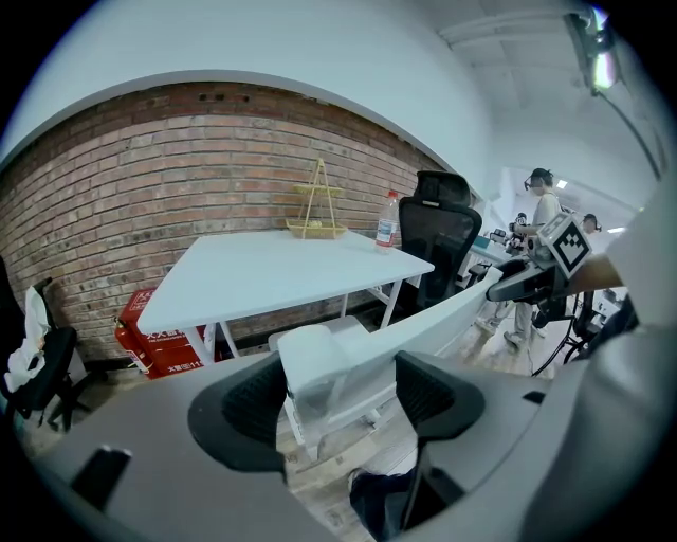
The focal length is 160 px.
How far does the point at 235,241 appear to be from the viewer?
1.777 ft

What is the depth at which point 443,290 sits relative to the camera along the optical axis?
87.8cm

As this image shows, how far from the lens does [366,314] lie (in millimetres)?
1411

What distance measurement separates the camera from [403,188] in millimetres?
1106

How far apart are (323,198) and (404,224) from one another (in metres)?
0.535

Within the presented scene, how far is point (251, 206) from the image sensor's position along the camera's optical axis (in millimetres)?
655

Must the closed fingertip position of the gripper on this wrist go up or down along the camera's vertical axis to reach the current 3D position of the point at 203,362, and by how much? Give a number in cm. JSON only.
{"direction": "down", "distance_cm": 19.1}

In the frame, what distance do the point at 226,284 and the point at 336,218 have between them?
75.3 cm

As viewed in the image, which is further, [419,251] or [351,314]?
[351,314]

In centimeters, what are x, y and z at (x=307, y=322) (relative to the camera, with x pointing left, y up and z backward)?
(25.1, -35.9, -113.7)

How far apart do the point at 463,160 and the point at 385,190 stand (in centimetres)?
115.1

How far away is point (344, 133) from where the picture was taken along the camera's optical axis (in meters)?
0.716

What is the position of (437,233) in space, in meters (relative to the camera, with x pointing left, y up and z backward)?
(-0.522, 0.219, -0.786)

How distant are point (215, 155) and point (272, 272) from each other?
627mm

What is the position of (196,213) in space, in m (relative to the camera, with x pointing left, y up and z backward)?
(0.629, 0.262, -0.531)

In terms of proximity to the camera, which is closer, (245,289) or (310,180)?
(245,289)

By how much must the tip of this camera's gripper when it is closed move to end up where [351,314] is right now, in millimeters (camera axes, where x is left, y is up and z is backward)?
(-82, -310, -1270)

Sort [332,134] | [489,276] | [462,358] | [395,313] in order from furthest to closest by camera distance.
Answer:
[395,313]
[462,358]
[332,134]
[489,276]

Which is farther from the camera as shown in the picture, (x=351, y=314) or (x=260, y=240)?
(x=351, y=314)

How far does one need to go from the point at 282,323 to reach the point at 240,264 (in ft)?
2.460

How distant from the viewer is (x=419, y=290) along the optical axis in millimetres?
945

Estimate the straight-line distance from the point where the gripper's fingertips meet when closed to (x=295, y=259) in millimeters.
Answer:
372

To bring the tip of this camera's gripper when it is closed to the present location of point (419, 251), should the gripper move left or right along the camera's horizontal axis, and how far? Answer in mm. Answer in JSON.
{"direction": "right", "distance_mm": 472}

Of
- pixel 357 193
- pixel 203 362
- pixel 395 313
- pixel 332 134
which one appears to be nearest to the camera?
pixel 203 362

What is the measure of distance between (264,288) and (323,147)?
79.2cm

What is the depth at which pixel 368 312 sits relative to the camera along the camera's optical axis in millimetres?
1447

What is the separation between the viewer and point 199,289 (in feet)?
0.842
